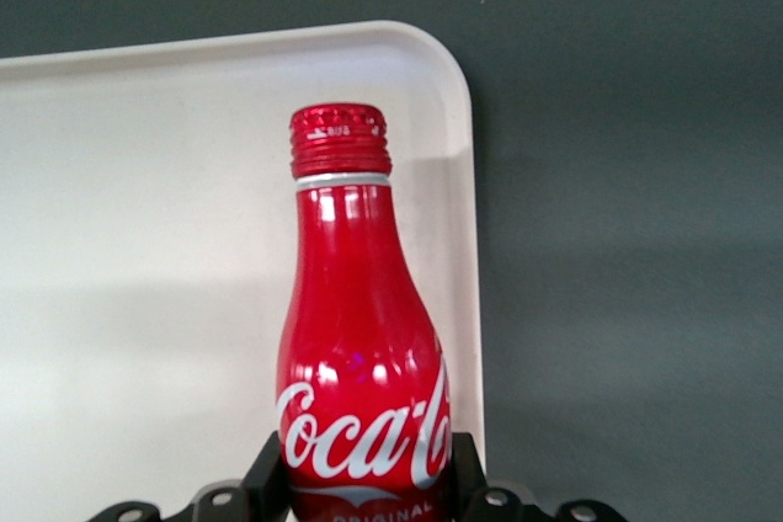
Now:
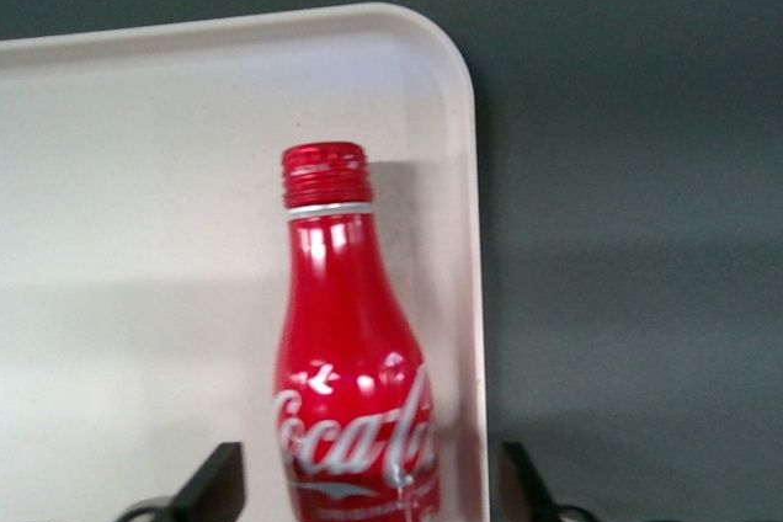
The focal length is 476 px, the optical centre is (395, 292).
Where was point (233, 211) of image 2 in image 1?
[253, 206]
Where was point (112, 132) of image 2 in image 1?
[143, 135]
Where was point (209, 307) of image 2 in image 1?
[232, 293]
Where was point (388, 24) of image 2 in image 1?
[394, 38]
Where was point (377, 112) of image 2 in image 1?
hidden
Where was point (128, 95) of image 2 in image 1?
[158, 101]
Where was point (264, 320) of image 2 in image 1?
[281, 306]
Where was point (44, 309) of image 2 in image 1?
[80, 297]
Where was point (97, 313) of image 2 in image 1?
[129, 300]
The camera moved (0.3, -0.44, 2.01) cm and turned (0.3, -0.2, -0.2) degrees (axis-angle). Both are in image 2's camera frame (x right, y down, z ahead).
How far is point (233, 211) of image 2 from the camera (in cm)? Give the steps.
In image 1: (253, 206)
Lens distortion: small
With the camera's turn undone = (253, 206) rotated by (-0.3, 0.2, 0.2) degrees = (255, 208)
Shift in x = 255 - 233 = 22 px
Pixels from centre = 255 - 395 = -140 px
Depth = (focal length * move right - pixels from centre * move ahead) / shift = (476 * 0.3 - (-140) * 2.01) / 22 = (142.8 - (-281.4)) / 22 = 424.2 / 22 = 19.3 cm
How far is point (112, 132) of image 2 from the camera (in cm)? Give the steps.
In image 1: (143, 135)
Lens distortion: small
With the camera's turn undone = (143, 135) rotated by (-0.3, 0.2, 0.2) degrees = (146, 137)
Shift in x = 146 - 112 = 34 px
Pixels from centre = 146 - 395 = -249 px
Depth = (focal length * move right - pixels from centre * move ahead) / shift = (476 * 0.3 - (-249) * 2.01) / 34 = (142.8 - (-500.49)) / 34 = 643.29 / 34 = 18.9 cm
